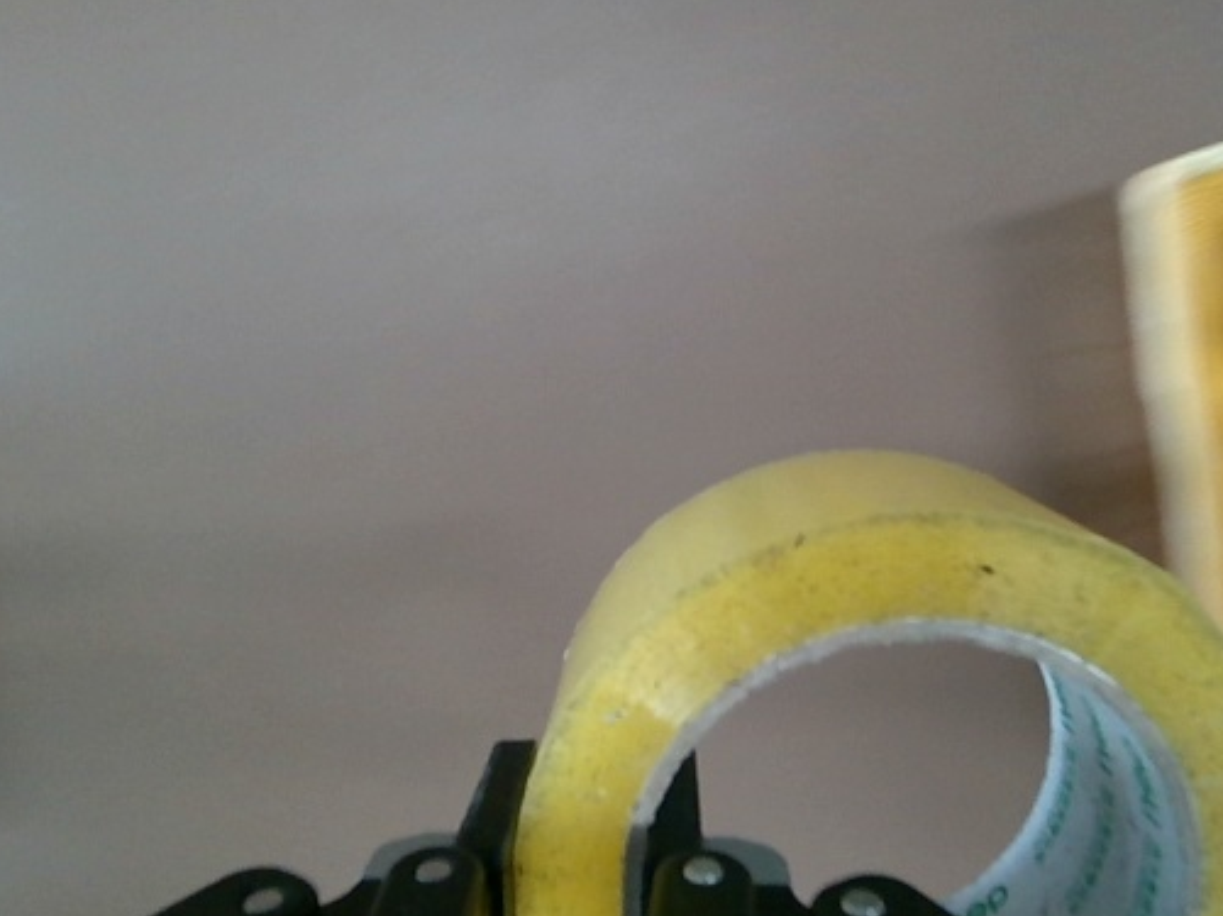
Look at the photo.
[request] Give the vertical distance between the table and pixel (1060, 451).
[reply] 0.0 cm
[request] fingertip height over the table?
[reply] 26.8 cm
